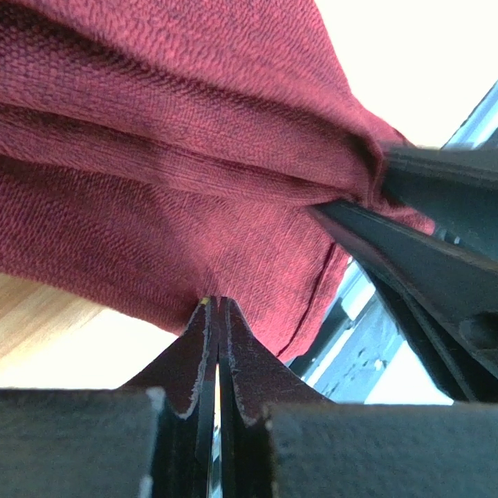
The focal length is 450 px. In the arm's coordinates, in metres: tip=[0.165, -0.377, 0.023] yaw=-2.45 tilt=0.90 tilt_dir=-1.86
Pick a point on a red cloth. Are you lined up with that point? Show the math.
Red cloth: at (93, 146)
Going straight down, the gripper lands at: (184, 292)
Gap right in the image ≈ -0.037 m
Gap up in the image ≈ 0.058 m
Image right, in the arm's axes = (cos(yaw), sin(yaw)) = (cos(-2.45), sin(-2.45)) = (-0.770, -0.638)
Image up, in the arm's axes = (-sin(yaw), cos(yaw)) = (0.638, -0.770)
Move = gap right × image right + gap up × image up = -0.037 × (-0.770, -0.638) + 0.058 × (0.638, -0.770) = (0.065, -0.021) m
Goal = tip + move = (0.165, -0.377) + (0.065, -0.021) = (0.230, -0.398) m
Length of the move = √(0.065² + (-0.021)²) = 0.068 m
Lined up (within 0.02 m)? 0.068 ≥ 0.02, so no
